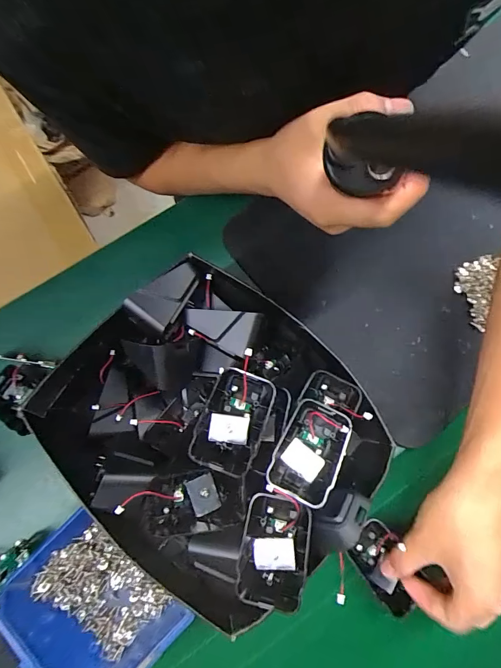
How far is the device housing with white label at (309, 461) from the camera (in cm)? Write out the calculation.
Opposite edges: (331, 408), (290, 498)
Physical span ≈ 7.3 cm
Span in the image = √((331 - 290)² + (498 - 408)²) = 99 px
Focal length ≈ 370 px
Distance from the camera = focal length · physical span / span in the image = 370 · 7.3 / 99 = 27.3 cm
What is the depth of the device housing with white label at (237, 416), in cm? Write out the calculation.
Opposite edges: (252, 373), (214, 470)
Physical span ≈ 7.6 cm
Span in the image = √((252 - 214)² + (470 - 373)²) = 104 px
Distance from the camera = focal length · physical span / span in the image = 370 · 7.6 / 104 = 27.0 cm
